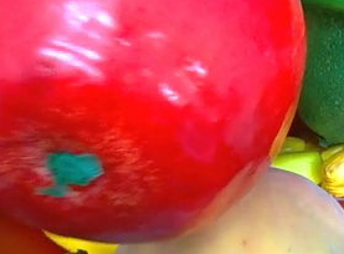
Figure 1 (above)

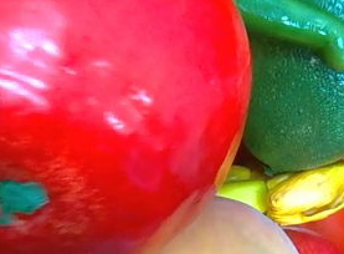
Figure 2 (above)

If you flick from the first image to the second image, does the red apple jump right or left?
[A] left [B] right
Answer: A
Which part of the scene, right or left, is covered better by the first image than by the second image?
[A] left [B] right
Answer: A
